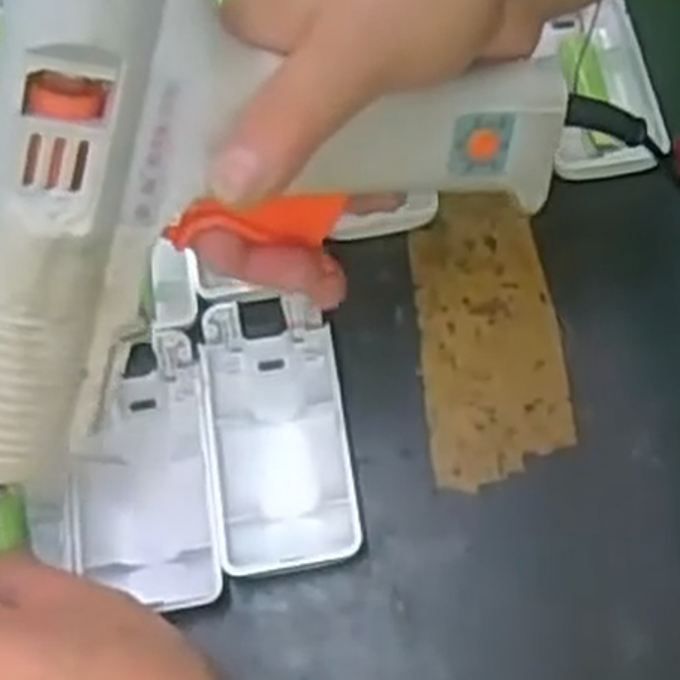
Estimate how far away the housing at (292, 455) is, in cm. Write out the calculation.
Edges: (268, 300), (296, 573)
Real size: about 9.3 cm
Size in the image = sqrt((296 - 268)^2 + (573 - 300)^2) = 274 px
Focal length: about 1200 px
Distance = focal length * real size / size in the image = 1200 * 9.3 / 274 = 40.7 cm
